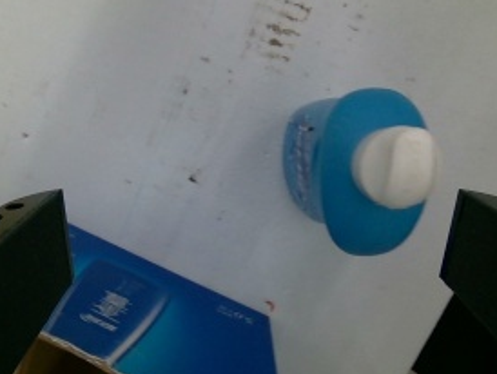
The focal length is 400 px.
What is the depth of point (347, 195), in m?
0.180
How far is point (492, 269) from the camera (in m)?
0.084
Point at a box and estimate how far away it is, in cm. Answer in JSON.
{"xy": [155, 333], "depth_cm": 25.2}
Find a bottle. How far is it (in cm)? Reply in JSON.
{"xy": [367, 169], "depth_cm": 15.9}
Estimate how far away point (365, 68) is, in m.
0.330
